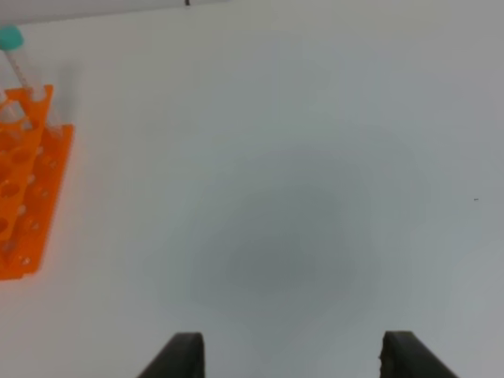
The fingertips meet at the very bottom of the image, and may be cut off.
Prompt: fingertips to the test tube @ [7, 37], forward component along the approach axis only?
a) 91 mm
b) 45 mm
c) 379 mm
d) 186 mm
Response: c) 379 mm

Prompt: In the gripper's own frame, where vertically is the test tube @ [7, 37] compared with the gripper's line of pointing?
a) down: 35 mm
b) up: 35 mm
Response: b) up: 35 mm

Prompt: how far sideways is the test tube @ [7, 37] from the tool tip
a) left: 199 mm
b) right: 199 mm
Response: a) left: 199 mm

